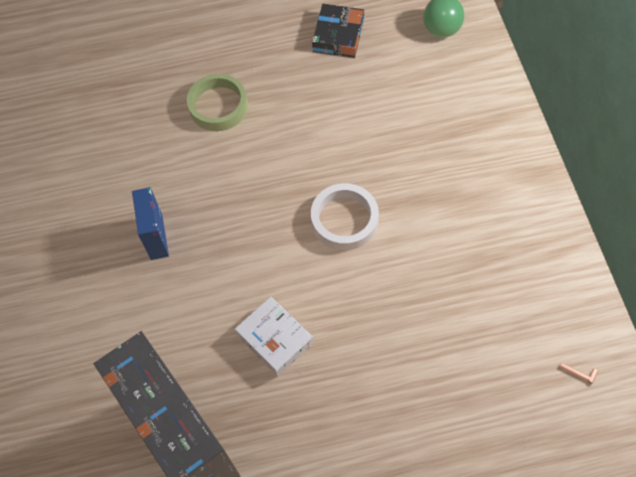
the box located at (338, 31) range from camera (centimetres) = 132
breadth of the box located at (338, 31) (centimetres) = 7
the hex key vs the ball farther = ball
